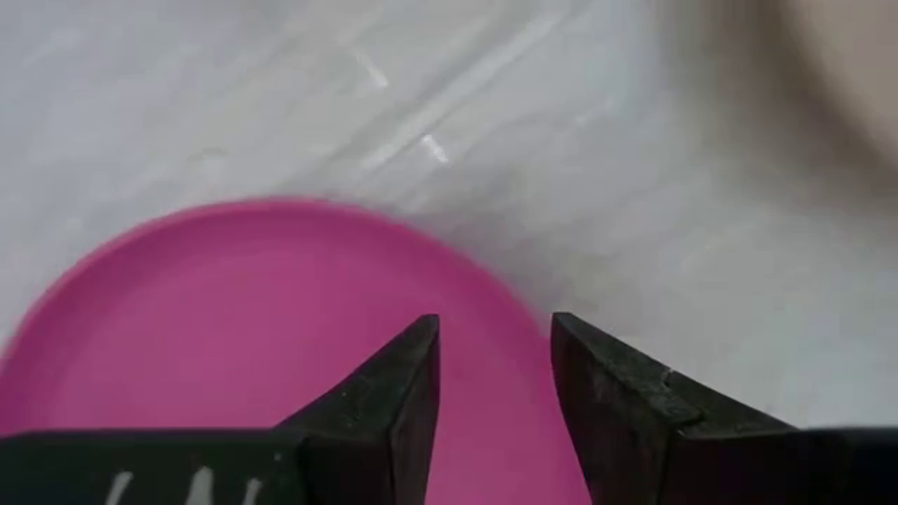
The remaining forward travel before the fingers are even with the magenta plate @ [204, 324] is 4.3 cm.
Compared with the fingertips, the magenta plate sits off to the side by 9.7 cm to the left.
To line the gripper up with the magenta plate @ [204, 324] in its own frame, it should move 9.7 cm to the left and 2.0 cm down.
